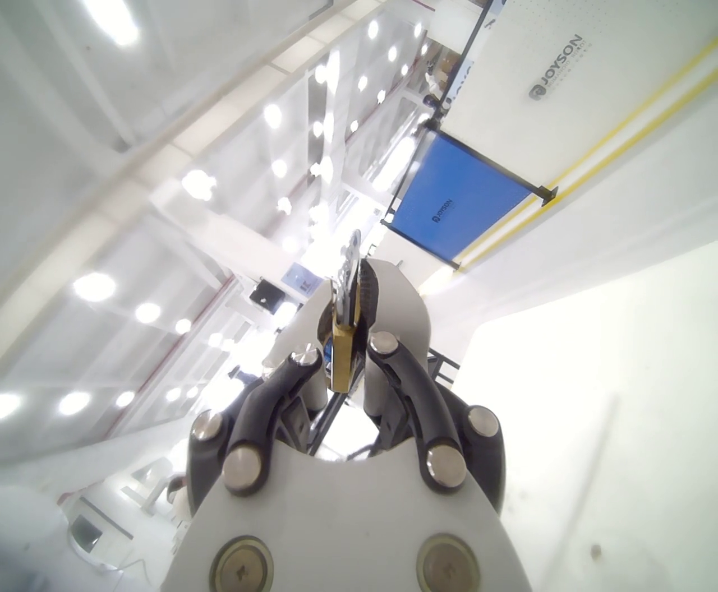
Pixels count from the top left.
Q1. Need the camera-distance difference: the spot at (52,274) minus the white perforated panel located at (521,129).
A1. 1.32 meters

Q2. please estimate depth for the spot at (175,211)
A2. 4.11 meters

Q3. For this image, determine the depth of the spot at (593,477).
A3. 0.26 meters

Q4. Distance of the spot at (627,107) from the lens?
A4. 1.48 meters

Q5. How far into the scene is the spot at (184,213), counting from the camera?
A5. 4.26 meters

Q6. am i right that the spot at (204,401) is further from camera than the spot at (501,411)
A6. yes

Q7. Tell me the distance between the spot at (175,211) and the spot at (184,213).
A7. 0.16 meters

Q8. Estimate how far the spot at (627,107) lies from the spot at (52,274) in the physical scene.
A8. 5.98 meters

